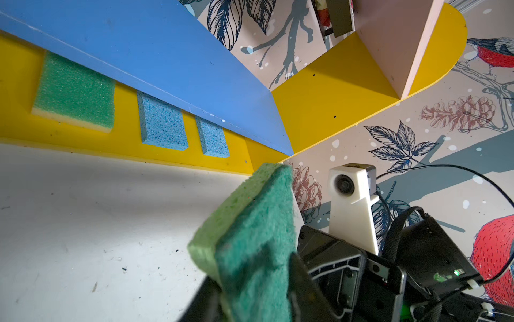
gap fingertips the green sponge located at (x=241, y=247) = 0.034 m
